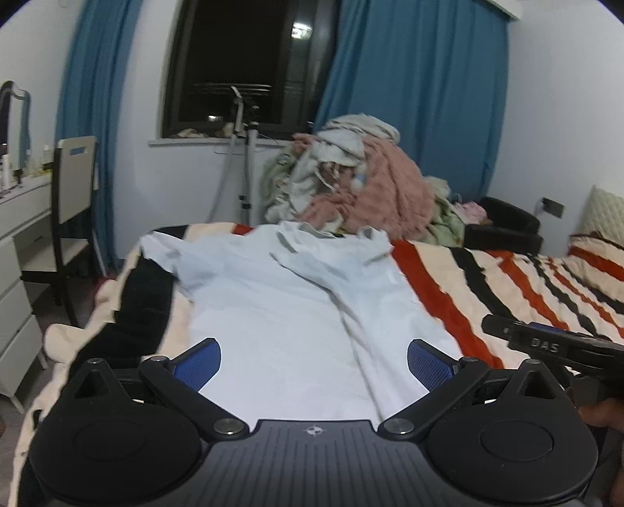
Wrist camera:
How far from the camera would you say the pale blue polo shirt at [296, 312] is? -> 47.6 cm.
Depth of the chair at [72, 203] from the viewer? -> 91.1 cm.
In this photo, does the spot at [522, 197] lie less than 70 cm from the point the shot was taken from? (yes/no) -> No.
What's the depth of the spot at [127, 263] in this frame? -> 48.7 cm.
The spot at [144, 220]: how much farther than the spot at [497, 278]? -> 88.8 cm.
The spot at [387, 409] is how far from the camera? -> 30.3 cm.
Say the depth of the spot at [125, 110]. -> 131.3 cm.
